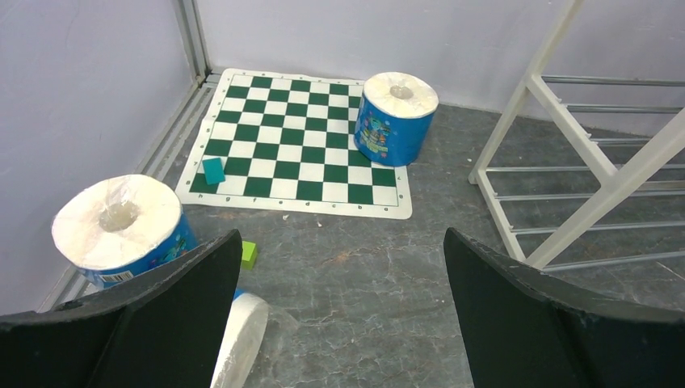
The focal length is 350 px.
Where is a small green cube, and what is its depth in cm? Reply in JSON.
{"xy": [250, 246], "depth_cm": 41.8}
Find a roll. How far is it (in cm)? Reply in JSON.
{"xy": [122, 232], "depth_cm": 32.4}
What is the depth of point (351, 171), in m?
0.543
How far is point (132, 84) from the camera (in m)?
0.515
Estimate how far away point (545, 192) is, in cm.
56.3
